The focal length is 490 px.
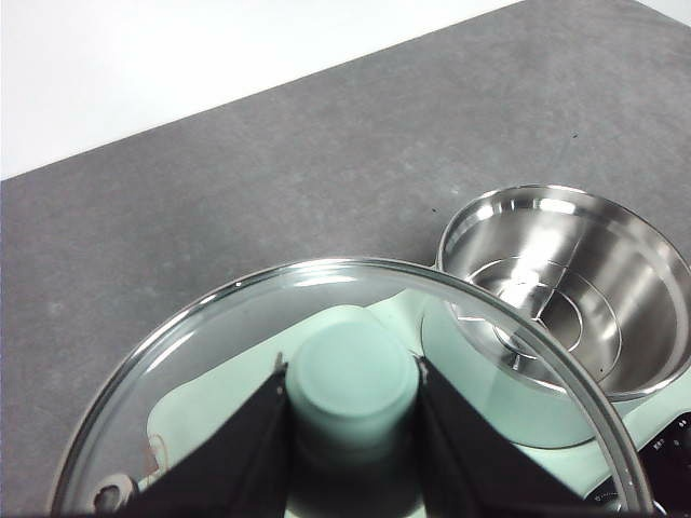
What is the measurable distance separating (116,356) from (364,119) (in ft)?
1.28

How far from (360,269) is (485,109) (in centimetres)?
50.8

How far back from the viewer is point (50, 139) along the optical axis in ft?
1.77

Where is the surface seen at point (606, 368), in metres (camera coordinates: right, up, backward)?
(0.164, -0.071, -0.320)

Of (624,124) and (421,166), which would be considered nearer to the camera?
(421,166)

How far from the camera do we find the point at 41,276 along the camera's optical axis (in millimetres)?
460

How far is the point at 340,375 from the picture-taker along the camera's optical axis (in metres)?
0.10

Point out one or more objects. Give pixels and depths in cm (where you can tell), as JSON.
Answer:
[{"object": "glass lid", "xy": [216, 357]}, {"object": "small steamer", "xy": [567, 281], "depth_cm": 36.4}]

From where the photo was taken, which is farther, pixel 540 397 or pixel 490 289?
pixel 490 289

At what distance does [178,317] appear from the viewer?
177mm

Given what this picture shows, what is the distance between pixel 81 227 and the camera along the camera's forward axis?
0.50 meters

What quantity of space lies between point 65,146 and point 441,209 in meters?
0.42

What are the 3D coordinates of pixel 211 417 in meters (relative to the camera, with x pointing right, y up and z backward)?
(-0.049, -0.055, -0.171)

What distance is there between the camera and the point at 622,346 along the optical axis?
1.067ft

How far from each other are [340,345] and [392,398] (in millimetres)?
16

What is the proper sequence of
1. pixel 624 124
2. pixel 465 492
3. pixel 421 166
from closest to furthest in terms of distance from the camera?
pixel 465 492, pixel 421 166, pixel 624 124

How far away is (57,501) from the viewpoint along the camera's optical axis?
137mm

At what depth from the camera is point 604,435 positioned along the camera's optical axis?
0.484 ft
